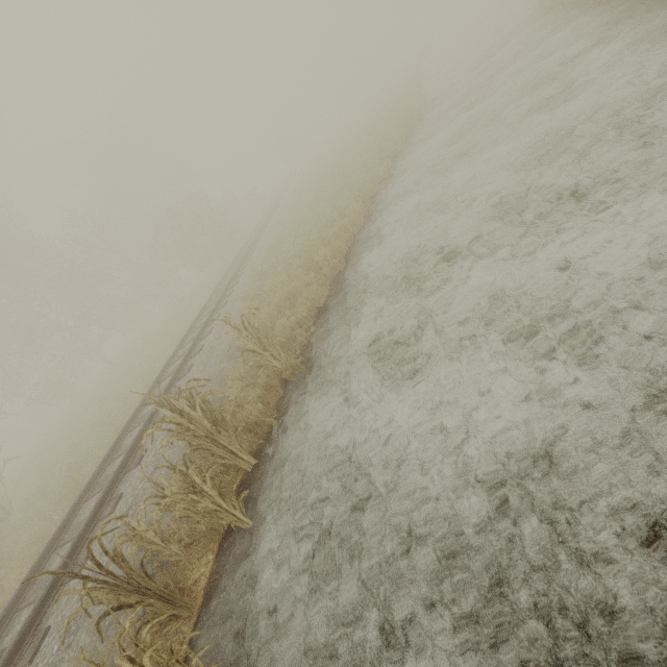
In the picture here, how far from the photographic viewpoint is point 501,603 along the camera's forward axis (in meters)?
2.41

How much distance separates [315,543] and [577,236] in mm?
5021

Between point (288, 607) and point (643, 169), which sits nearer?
point (288, 607)

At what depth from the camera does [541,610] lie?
2.26 m

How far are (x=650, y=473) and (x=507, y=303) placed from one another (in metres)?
2.44

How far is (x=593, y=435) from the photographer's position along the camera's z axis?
2.75 metres

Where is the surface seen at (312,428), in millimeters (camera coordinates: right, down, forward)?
(-333, 1484, 5191)

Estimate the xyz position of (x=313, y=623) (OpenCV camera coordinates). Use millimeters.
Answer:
(-193, 2759, 3170)

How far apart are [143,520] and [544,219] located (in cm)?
787

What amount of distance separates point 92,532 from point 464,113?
1577cm

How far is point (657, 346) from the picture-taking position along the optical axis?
2885mm

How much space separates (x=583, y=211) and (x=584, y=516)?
4.04 meters

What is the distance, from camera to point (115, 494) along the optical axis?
663cm

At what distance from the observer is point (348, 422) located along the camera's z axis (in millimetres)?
4758

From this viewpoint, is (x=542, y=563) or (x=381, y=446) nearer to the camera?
(x=542, y=563)

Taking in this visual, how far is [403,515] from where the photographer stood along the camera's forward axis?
3334 millimetres

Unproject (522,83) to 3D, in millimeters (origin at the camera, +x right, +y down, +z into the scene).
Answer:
(5566, -7344, 9812)

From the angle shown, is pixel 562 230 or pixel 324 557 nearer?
pixel 324 557

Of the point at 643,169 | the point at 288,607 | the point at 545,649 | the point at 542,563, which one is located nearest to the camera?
the point at 545,649

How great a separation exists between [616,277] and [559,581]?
3.03 m

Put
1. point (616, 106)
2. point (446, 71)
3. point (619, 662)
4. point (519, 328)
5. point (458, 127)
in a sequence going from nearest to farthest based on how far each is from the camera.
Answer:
point (619, 662) < point (519, 328) < point (616, 106) < point (458, 127) < point (446, 71)

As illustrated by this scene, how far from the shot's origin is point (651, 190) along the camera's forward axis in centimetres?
404
